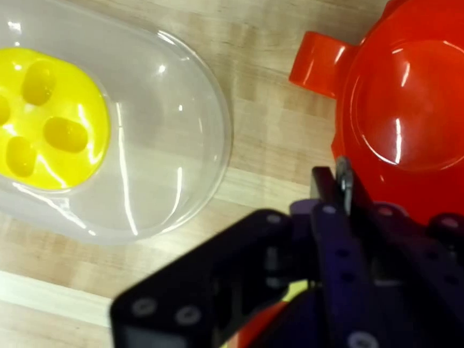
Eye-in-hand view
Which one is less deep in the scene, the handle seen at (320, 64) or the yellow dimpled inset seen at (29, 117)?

The handle.

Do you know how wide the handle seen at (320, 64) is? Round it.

0.03 m.

